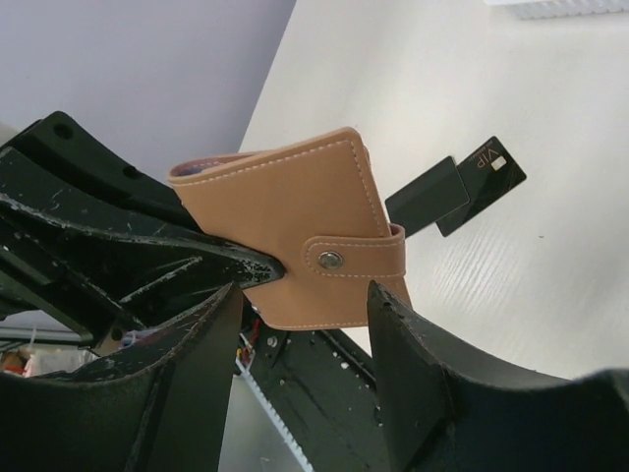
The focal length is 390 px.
From the look of it, point column 422, row 295 is 35.7 cm from the camera.
From the look of it, point column 47, row 124 is 16.2 cm from the camera.
From the look of it, point column 366, row 20 is 51.3 cm from the camera.
